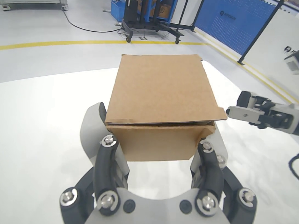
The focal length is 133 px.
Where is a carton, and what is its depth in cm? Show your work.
Pixel: (159, 103)
Edge pixels: (107, 108), (221, 107)
Span in the image = sqrt((221 - 107)^2 + (108 - 107)^2) = 114 px
Physical span ≈ 8.4 cm
Depth = focal length * physical span / span in the image = 133 * 8.4 / 114 = 9.8 cm
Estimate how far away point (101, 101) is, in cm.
30.4
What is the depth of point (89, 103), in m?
0.29
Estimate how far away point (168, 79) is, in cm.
11.4
